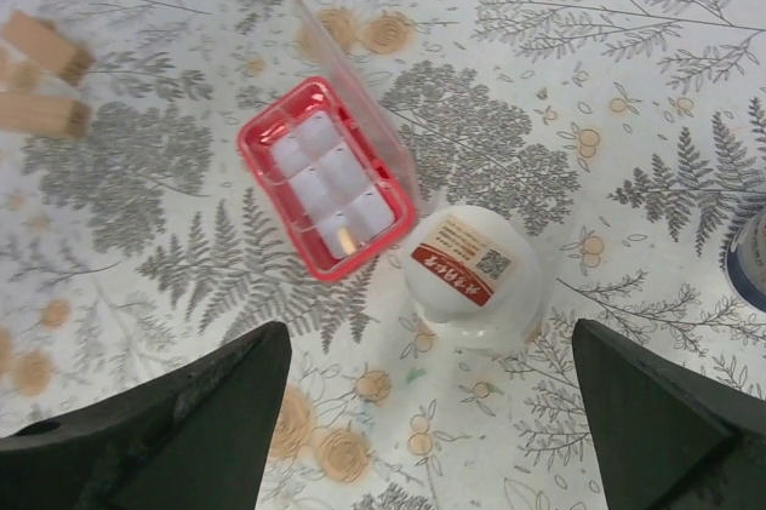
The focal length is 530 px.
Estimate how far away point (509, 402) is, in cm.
26.4
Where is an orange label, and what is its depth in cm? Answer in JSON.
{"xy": [464, 259], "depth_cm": 16.9}
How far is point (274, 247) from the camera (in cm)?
31.1
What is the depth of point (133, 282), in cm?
32.7
